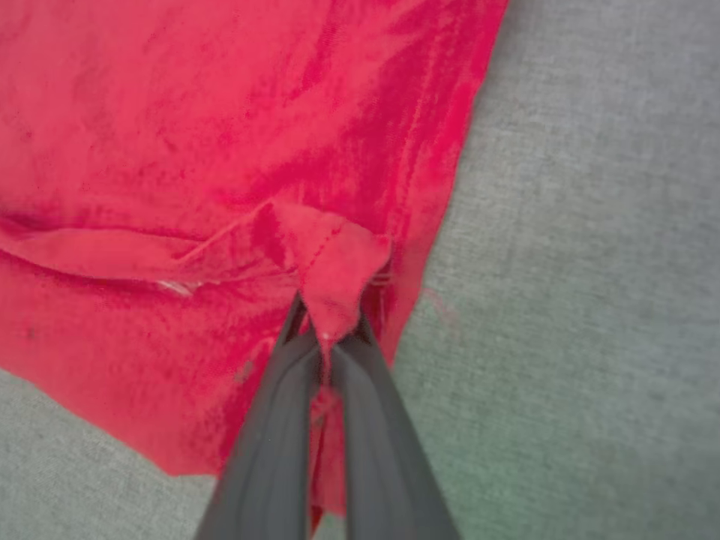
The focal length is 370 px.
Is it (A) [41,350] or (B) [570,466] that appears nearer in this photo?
(B) [570,466]

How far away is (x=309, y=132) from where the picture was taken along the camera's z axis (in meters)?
0.117

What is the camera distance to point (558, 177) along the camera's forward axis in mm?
114

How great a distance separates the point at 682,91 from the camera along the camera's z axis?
0.377ft

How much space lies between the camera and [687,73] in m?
0.116

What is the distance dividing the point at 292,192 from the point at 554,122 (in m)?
0.083

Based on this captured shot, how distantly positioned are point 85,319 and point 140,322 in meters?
0.025

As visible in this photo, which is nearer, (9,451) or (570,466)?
(570,466)

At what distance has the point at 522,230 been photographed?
113mm

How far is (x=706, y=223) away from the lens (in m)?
0.108

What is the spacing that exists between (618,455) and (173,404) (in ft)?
0.426

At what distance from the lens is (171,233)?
0.125 metres

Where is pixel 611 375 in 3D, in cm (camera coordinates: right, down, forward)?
(6.7, 2.8, 10.5)

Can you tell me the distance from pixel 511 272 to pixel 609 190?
37 mm

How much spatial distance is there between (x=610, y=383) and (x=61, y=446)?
18.2cm

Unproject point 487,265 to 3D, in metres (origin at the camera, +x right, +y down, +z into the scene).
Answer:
(0.037, -0.001, 0.112)

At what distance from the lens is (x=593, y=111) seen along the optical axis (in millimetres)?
116

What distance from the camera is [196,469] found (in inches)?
4.43

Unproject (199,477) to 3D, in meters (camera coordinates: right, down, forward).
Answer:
(-0.052, 0.068, 0.115)

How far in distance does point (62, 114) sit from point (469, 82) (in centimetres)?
16.1
